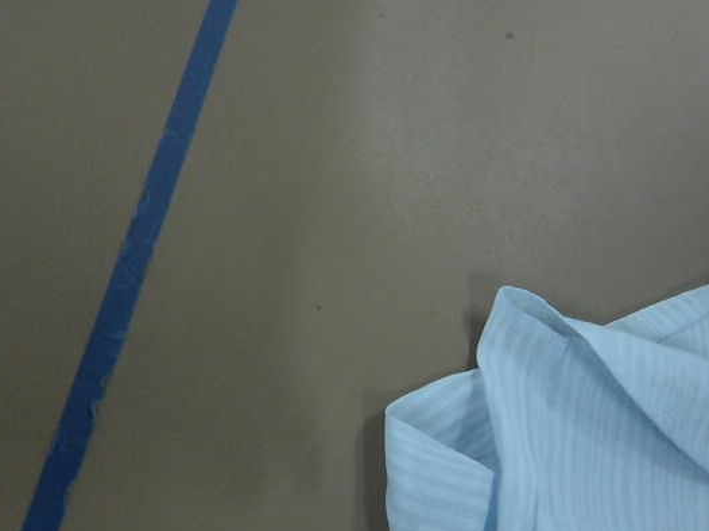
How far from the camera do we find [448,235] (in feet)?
0.796

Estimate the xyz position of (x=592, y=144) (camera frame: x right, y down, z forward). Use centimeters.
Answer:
(10.4, -5.3, 27.4)

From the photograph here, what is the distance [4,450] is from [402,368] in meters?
0.127

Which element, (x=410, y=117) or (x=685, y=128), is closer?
(x=410, y=117)

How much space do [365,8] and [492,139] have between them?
0.252ft

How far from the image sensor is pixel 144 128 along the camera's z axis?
0.732 ft

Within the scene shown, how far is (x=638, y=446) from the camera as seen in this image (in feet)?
0.779

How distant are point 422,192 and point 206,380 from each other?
0.354 ft

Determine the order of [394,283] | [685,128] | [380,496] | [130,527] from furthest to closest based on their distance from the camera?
[685,128] > [394,283] > [380,496] > [130,527]

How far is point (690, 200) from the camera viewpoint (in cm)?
28.0

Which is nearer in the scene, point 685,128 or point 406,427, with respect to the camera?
point 406,427

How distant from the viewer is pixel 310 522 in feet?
0.655

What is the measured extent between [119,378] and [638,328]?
197 millimetres

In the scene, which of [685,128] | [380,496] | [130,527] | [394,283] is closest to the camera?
[130,527]

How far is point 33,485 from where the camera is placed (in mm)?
183

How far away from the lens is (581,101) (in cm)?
28.0

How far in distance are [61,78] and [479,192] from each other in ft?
0.528

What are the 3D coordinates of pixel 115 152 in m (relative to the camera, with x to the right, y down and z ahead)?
(-0.083, -0.039, 0.218)

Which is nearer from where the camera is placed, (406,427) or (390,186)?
(406,427)

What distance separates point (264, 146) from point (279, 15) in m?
0.059

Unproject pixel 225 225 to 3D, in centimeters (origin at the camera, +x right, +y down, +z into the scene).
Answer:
(-4.5, -1.4, 22.1)

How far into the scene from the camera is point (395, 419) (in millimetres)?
212

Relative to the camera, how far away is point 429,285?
0.234m
